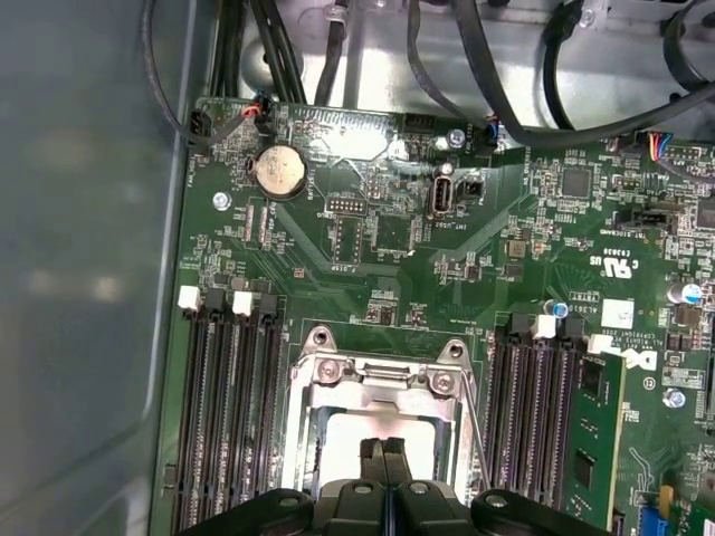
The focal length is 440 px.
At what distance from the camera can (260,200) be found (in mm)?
186

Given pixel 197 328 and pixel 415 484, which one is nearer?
pixel 415 484

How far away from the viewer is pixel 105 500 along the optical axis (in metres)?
0.15

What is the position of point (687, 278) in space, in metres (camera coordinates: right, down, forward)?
(0.140, 0.002, 0.185)

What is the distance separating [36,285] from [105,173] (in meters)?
0.04

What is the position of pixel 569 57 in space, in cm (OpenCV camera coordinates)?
(9.8, -10.0, 20.1)

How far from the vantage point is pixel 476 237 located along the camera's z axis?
0.19 m

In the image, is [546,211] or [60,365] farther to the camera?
[546,211]

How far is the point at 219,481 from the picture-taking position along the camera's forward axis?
18.2 centimetres

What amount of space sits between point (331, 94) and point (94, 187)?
0.11m

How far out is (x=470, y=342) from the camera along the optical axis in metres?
0.18

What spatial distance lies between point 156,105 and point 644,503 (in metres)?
0.25

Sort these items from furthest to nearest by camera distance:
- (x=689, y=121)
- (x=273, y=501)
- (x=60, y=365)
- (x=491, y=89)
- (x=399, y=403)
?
(x=689, y=121) → (x=399, y=403) → (x=491, y=89) → (x=60, y=365) → (x=273, y=501)

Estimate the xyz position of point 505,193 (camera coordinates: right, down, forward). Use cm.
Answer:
(6.3, -3.4, 18.7)

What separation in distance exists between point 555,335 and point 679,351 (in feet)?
0.20

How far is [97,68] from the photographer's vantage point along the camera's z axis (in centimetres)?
12.5

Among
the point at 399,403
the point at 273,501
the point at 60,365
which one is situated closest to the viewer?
the point at 273,501

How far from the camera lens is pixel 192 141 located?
16.8 centimetres

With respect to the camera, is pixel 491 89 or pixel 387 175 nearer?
pixel 491 89

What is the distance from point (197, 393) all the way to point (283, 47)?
15.5 centimetres

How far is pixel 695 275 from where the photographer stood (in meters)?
0.19

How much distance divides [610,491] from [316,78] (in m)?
0.20

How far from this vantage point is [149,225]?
0.541 feet
